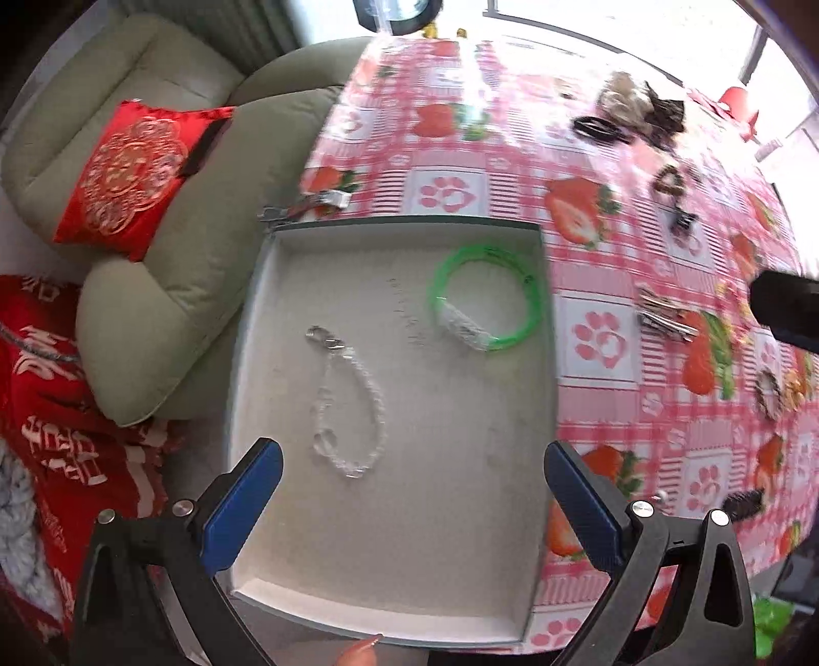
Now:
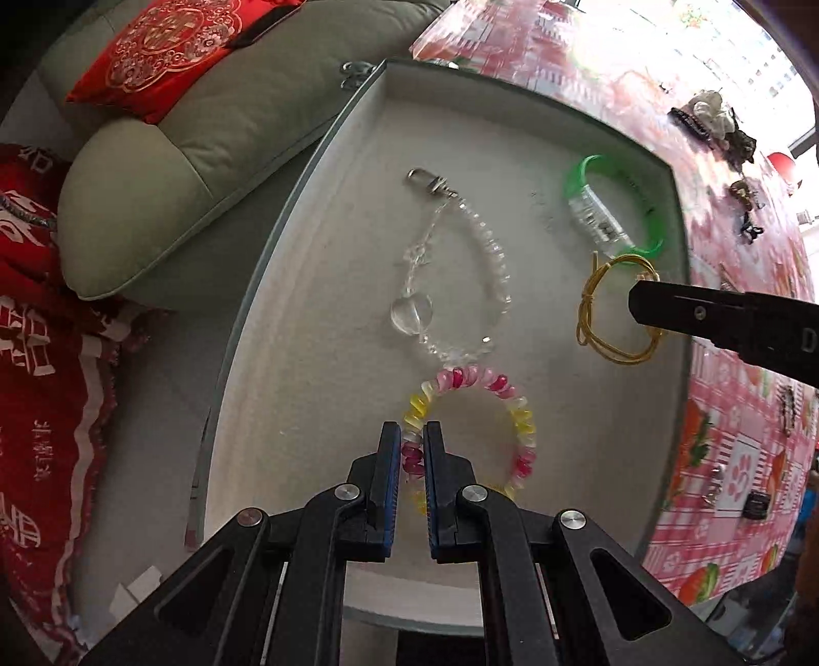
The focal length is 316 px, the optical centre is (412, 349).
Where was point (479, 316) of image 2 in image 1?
[367, 438]
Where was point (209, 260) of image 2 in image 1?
[216, 375]
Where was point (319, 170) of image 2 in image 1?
[244, 356]
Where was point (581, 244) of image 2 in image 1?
[451, 348]
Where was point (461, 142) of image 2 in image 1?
[343, 287]
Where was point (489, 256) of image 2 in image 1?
[369, 392]
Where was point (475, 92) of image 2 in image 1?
[345, 232]
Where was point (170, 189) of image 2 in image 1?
[167, 329]
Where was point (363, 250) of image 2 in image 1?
[289, 401]
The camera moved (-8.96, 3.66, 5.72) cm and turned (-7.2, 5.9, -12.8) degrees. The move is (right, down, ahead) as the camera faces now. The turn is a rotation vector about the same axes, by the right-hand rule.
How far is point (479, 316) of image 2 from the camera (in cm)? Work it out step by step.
Same point in image 1: (367, 438)
Lens distortion: small
Without the rotation = (367, 438) rotated by (7.2, -5.9, 12.8) degrees = (321, 383)
Parallax in x = 321 - 479 = -158 px
Pixels from centre = 321 - 412 = -91 px
Depth = (focal length * move right - pixels from centre * move ahead) / parallax = (316 * (-8.96) - (-91) * 5.72) / (-158) = (-2831.36 - (-520.52)) / (-158) = -2310.84 / (-158) = 14.6 cm
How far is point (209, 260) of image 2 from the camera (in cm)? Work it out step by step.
Same point in image 1: (216, 375)
Lens distortion: too large to triangulate
Estimated depth: about 39.6 cm
